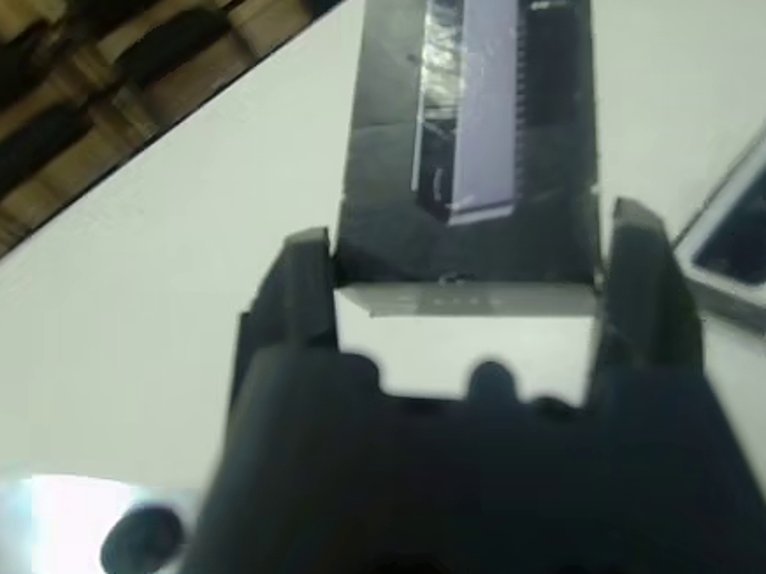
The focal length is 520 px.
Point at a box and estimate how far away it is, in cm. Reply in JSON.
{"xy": [471, 200], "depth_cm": 10.4}
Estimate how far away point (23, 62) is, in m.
2.00
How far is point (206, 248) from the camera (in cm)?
39.7
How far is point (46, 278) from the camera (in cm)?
47.6
